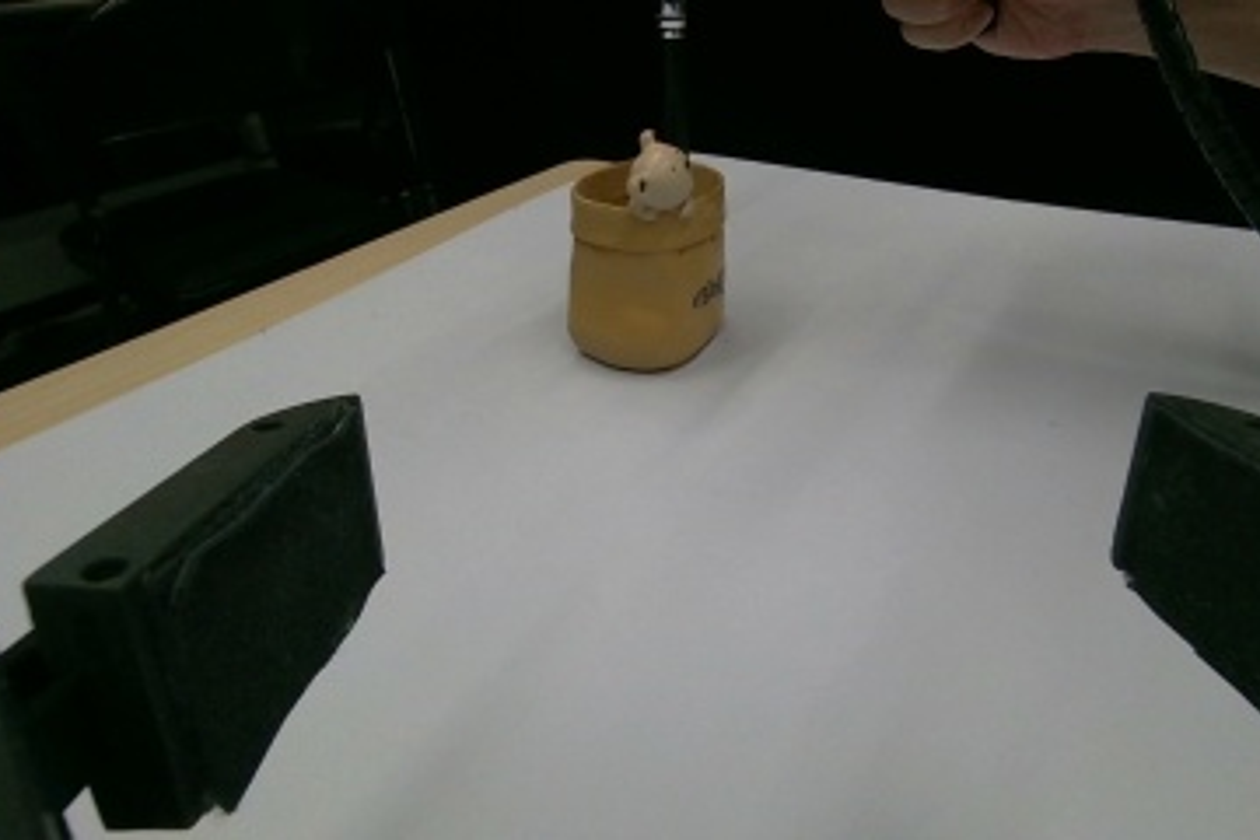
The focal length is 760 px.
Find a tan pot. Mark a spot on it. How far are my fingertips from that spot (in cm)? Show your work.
Where the fingertips would meet: at (761, 433), depth ~ 11.2 cm
Tan pot: at (645, 264), depth ~ 33.3 cm
Ahead = object depth - fingertip depth = 33.3 - 11.2 = 22.1 cm
Right of the fingertips ~ -3.1 cm
Down from the fingertips ~ -7.0 cm
Straight-line distance = sqrt(ahead**2 + right**2 + down**2) = sqrt(22.1**2 + (-3.1)**2 + (-7.0)**2) = 23.4 cm
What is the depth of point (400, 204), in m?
1.31
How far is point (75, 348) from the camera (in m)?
1.62
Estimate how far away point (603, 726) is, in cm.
20.9
